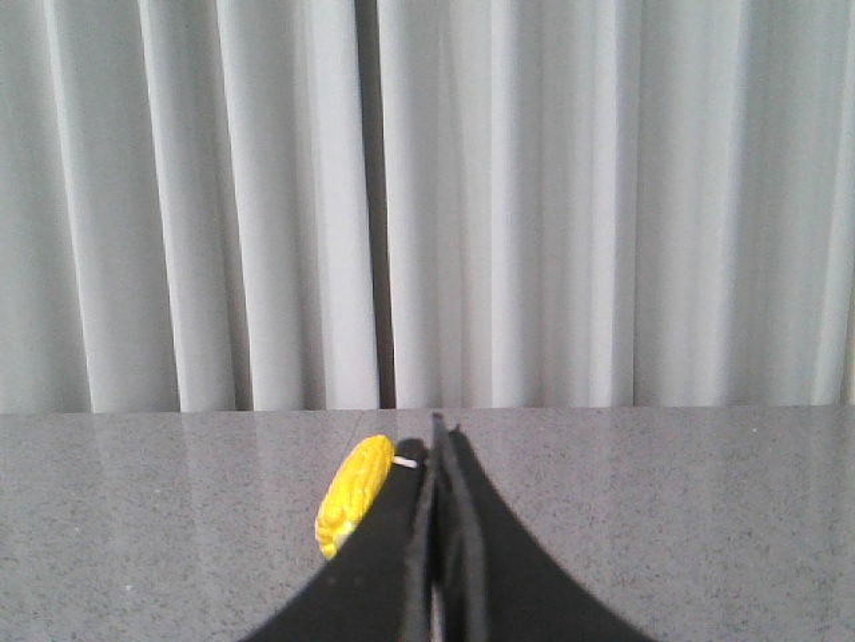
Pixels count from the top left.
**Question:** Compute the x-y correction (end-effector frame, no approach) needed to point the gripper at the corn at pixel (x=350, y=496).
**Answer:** 57 mm to the left, 223 mm down.

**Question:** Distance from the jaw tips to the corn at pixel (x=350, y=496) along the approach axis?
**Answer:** 296 mm.

